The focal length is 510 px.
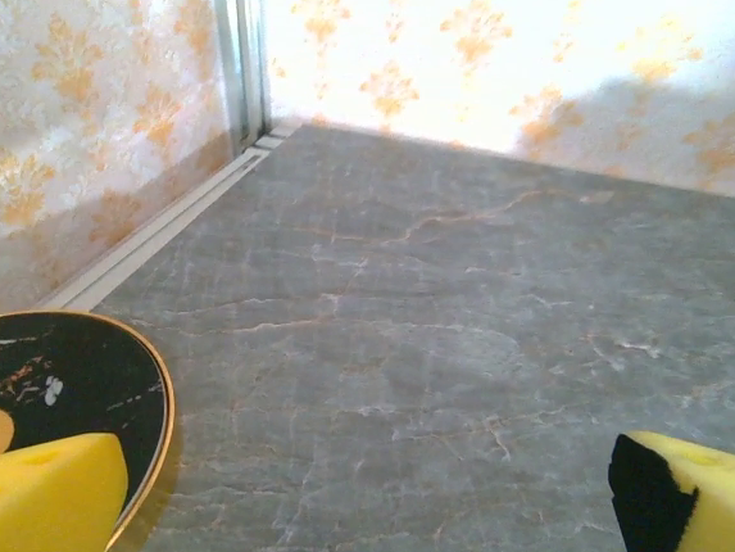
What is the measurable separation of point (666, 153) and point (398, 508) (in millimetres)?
387

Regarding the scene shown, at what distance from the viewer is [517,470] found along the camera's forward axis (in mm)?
213

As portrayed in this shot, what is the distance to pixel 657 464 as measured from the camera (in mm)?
80

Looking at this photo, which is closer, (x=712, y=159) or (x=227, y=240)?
(x=227, y=240)

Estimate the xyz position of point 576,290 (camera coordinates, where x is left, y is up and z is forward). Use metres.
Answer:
(-0.127, -0.009, 0.311)

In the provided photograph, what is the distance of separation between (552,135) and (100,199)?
0.384 metres

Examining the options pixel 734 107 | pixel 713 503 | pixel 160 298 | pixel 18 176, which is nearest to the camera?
pixel 713 503

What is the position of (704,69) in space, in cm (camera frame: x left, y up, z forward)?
(-25.8, 15.8, 39.1)

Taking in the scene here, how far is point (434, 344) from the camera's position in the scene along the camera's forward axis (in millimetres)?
269

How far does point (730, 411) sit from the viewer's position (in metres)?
0.244

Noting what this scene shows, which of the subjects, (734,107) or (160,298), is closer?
(160,298)

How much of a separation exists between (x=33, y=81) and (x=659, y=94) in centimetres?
45.7

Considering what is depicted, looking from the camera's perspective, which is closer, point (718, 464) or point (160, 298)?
point (718, 464)

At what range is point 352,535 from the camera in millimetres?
188

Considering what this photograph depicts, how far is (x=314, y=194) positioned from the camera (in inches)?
15.38

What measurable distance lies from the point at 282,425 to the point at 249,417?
0.63 inches

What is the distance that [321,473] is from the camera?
20.7cm

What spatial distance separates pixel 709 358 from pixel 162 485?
276mm

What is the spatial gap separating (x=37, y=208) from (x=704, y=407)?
1.349 ft

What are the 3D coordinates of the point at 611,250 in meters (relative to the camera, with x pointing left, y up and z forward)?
(-0.166, 0.017, 0.347)

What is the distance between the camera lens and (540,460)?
0.217 m

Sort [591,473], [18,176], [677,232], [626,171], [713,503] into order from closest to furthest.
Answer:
1. [713,503]
2. [591,473]
3. [18,176]
4. [677,232]
5. [626,171]

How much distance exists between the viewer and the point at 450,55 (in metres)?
0.444
